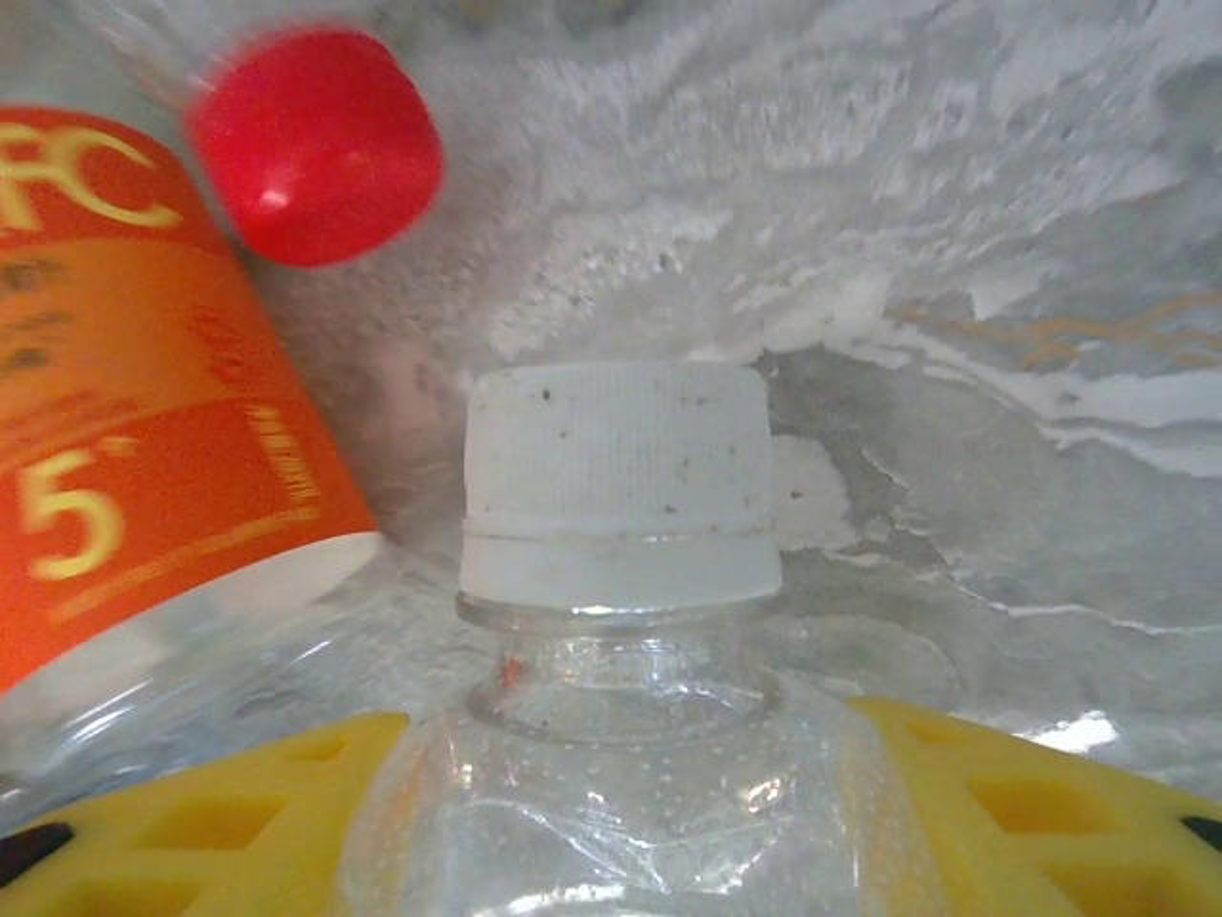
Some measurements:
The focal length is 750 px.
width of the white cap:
34 millimetres
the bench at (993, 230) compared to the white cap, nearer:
the white cap
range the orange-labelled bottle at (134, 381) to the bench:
130 millimetres
